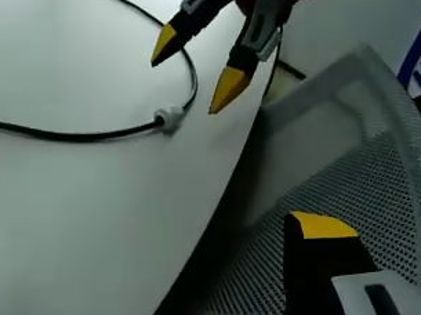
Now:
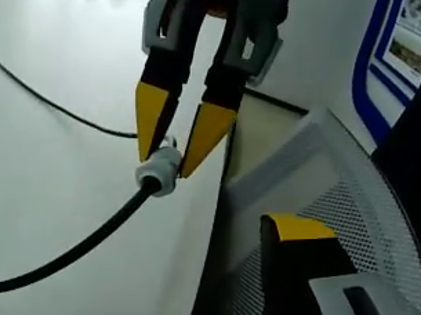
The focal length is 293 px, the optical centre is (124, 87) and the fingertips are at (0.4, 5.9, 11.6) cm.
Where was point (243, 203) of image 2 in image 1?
[280, 124]
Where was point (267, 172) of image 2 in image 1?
[306, 95]
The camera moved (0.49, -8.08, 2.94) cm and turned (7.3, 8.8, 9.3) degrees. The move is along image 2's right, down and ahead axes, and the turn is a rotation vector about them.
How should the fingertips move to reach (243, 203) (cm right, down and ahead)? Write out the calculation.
In image 1: (280, 124)
Lens distortion: too large to triangulate
Depth ≈ 31.3 cm
Right of the camera ≈ 14.5 cm
Down from the camera ≈ 14.1 cm
From the fingertips = (right, down, depth) - fingertips = (14.5, 14.1, 31.3) - (0.4, 5.9, 11.6) = (14.1, 8.2, 19.7) cm
Would closing now pinch that exact spot? no
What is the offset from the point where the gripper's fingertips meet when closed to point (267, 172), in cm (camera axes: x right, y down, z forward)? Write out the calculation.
In image 1: (306, 95)
Lens distortion: too large to triangulate
Depth ≈ 30.7 cm
Right of the camera ≈ 16.9 cm
Down from the camera ≈ 10.1 cm
From the fingertips = (right, down, depth) - fingertips = (16.9, 10.1, 30.7) - (0.4, 5.9, 11.6) = (16.5, 4.2, 19.1) cm
Would closing now pinch that exact spot? no
